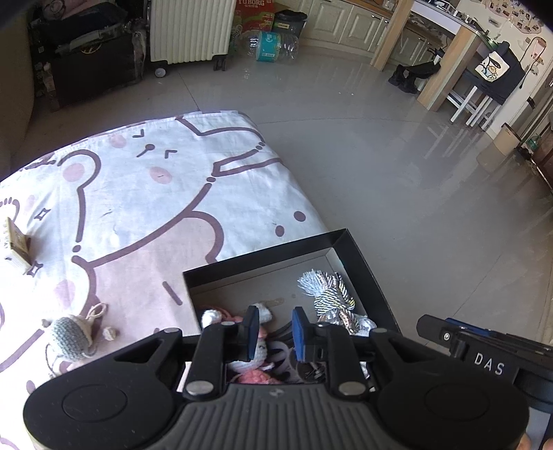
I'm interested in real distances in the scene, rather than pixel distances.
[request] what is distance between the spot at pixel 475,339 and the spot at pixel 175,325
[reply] About 0.280 meters.
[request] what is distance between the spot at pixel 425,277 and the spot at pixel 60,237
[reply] About 0.795 meters.
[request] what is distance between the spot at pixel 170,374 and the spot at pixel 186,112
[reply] About 0.868 meters.
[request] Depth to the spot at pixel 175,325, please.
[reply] About 0.270 meters.
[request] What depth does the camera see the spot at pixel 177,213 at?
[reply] About 0.339 meters.
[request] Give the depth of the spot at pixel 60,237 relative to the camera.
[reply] About 0.277 meters.
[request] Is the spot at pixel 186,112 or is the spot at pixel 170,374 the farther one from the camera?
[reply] The spot at pixel 186,112.
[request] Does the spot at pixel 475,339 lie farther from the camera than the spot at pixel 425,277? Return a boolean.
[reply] False
